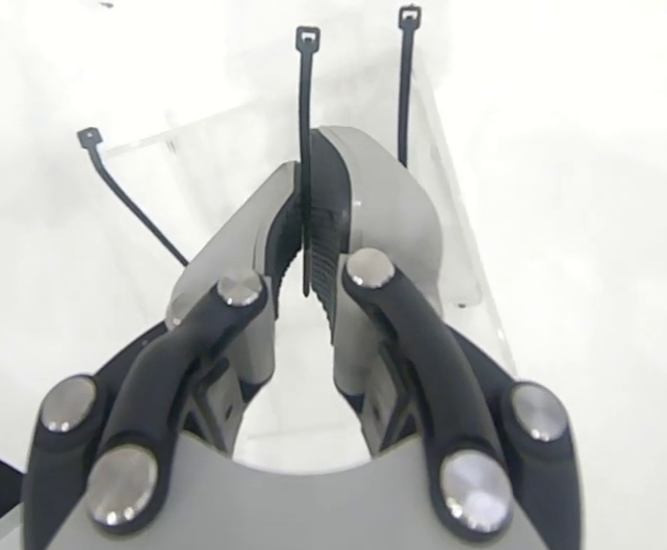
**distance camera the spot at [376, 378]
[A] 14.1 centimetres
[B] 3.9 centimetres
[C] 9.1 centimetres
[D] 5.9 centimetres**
[C] 9.1 centimetres

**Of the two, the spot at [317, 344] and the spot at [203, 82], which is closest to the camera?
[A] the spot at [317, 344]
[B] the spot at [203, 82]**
[B] the spot at [203, 82]

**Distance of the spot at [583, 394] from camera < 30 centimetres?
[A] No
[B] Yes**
[B] Yes

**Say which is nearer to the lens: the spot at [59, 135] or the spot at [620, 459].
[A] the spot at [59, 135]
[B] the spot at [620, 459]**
[A] the spot at [59, 135]

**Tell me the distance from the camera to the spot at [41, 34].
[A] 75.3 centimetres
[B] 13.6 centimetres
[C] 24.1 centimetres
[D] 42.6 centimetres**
[B] 13.6 centimetres

